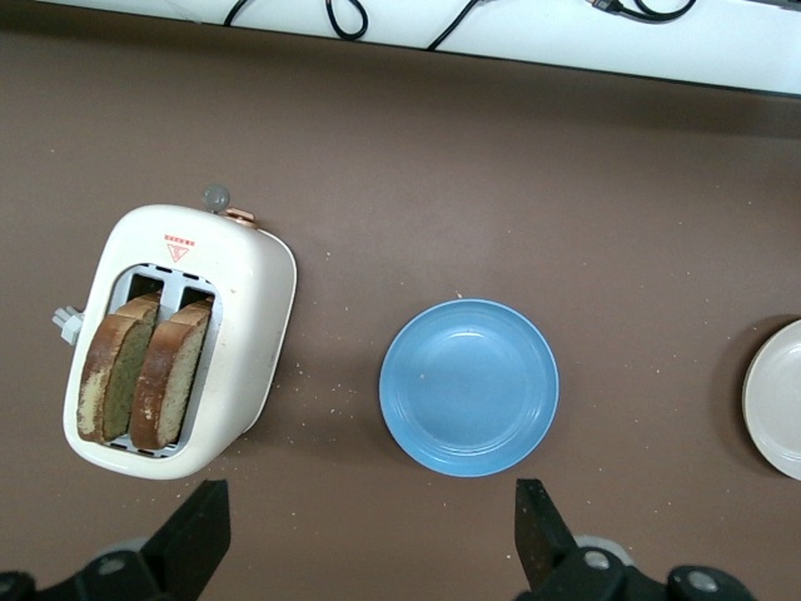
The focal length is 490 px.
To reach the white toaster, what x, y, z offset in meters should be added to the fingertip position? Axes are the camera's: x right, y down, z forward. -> (-0.159, -0.101, 0.214)
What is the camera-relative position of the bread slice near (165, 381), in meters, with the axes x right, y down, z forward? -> (-0.164, 0.051, 0.330)
